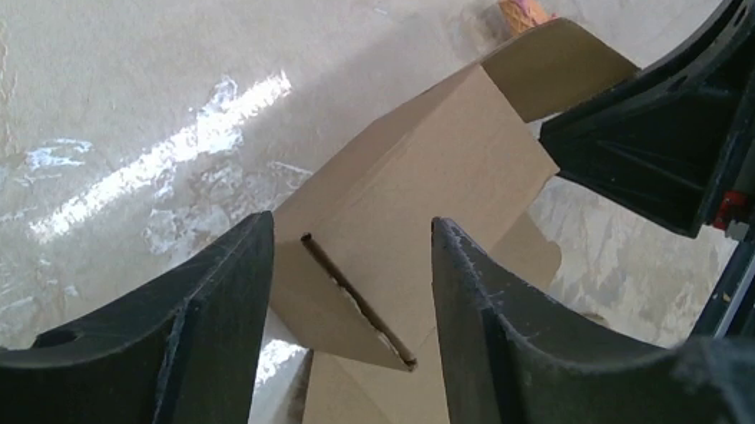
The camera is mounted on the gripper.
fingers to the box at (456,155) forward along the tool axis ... 5.7 cm
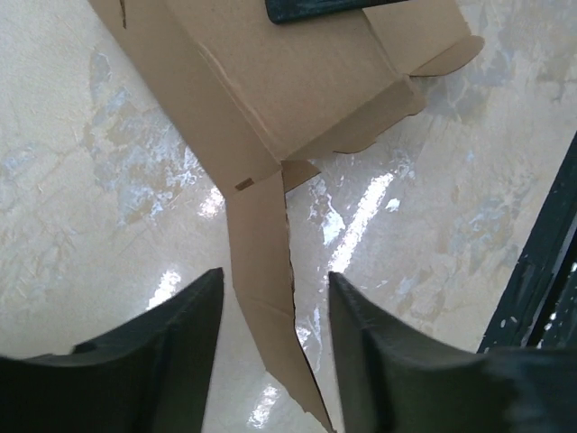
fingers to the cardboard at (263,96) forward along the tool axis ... 4.9 cm
